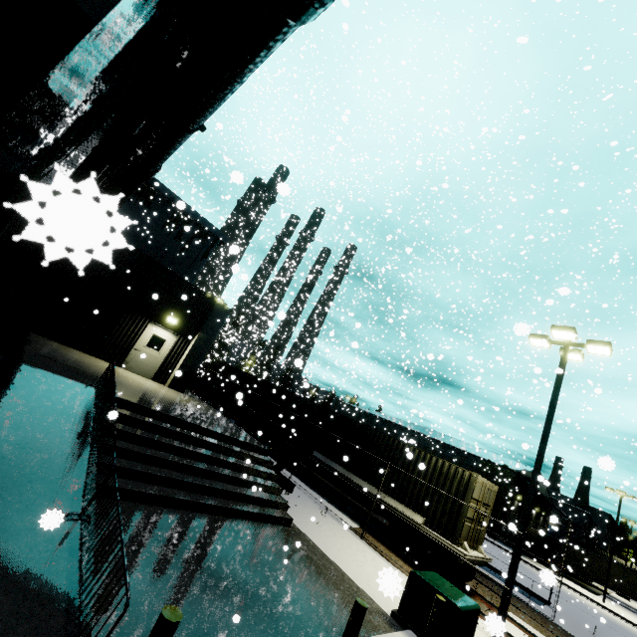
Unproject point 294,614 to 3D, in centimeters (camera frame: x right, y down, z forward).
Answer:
(-46, 560, 602)

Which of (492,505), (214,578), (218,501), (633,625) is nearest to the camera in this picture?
(214,578)

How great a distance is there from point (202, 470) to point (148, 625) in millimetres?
5025

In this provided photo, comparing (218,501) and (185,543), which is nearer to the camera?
(185,543)

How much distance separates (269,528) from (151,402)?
538 cm

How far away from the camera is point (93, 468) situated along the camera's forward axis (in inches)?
217

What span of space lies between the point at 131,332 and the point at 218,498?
30.8ft

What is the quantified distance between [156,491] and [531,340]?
1381 centimetres

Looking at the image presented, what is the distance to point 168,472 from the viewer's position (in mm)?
8406

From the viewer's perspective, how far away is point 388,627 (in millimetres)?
7215

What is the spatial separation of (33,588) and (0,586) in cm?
32

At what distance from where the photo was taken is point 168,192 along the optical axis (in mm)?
29219

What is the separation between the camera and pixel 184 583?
5410mm

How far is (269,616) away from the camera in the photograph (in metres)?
5.63

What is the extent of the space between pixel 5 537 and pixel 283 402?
743 inches

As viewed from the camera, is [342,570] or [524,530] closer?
[342,570]

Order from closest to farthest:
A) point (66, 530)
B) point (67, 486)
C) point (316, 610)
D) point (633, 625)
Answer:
point (66, 530) → point (67, 486) → point (316, 610) → point (633, 625)

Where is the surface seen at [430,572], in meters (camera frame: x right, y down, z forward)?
(3.01, 6.83, 8.55)

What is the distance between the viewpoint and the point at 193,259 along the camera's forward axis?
32.3 meters

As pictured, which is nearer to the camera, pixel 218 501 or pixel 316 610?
pixel 316 610

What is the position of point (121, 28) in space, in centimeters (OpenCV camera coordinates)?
(-157, -232, 255)

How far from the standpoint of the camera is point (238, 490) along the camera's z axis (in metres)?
9.66

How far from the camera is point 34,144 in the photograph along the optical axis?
15.6 feet
